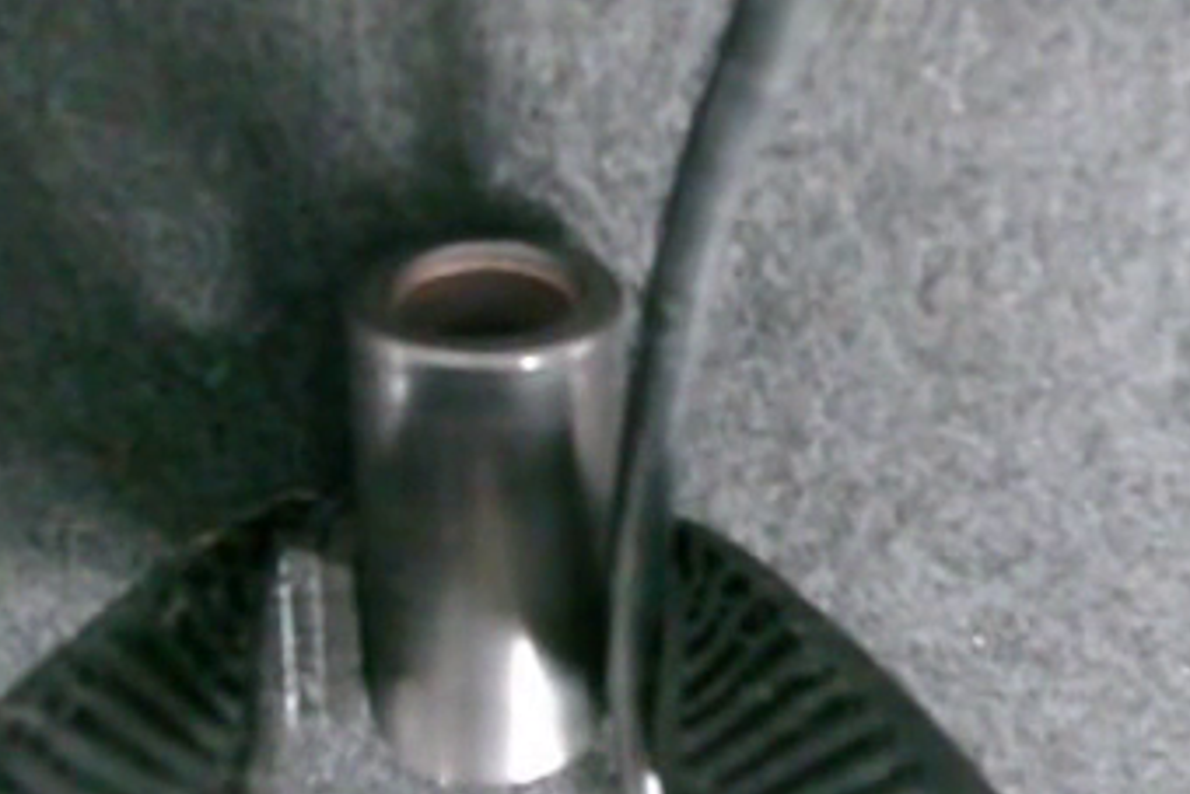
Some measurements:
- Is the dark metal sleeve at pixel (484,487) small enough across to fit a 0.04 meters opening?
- yes
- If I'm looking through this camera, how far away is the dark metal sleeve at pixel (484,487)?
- 0.115 meters
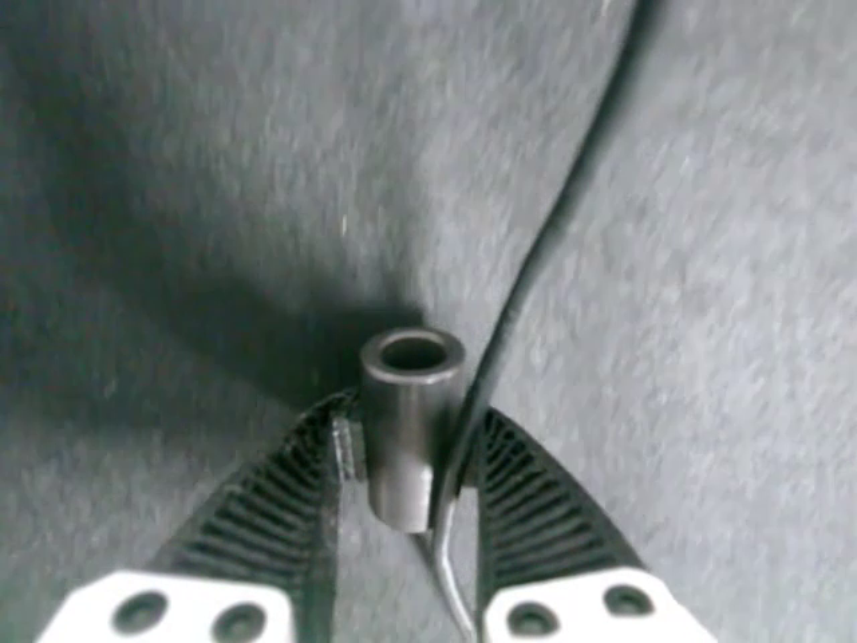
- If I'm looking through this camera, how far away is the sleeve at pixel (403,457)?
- 0.111 meters
